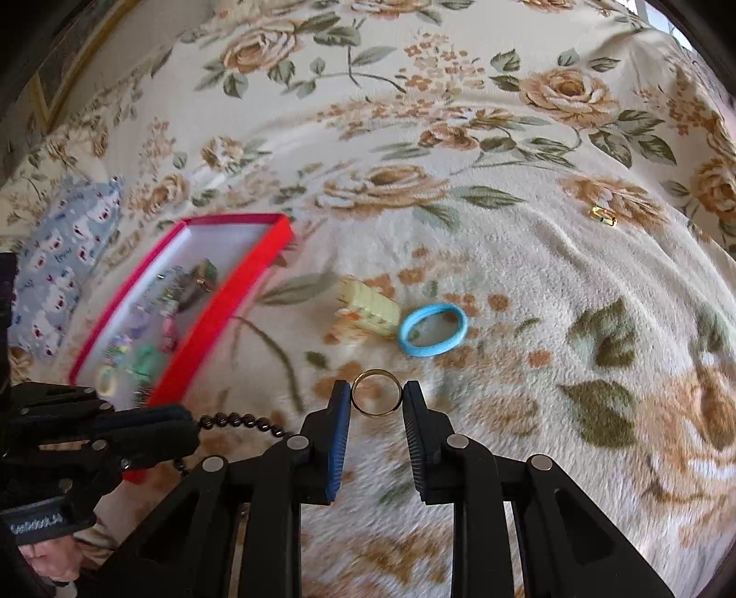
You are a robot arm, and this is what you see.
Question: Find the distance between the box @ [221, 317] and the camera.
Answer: 21.2 cm

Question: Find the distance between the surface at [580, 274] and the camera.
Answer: 16.1 cm

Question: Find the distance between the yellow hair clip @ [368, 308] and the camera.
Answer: 16.1 cm

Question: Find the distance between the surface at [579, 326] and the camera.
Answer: 14.1 cm

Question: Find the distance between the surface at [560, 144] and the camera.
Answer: 29.0 cm

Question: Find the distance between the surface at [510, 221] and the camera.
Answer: 21.0 cm

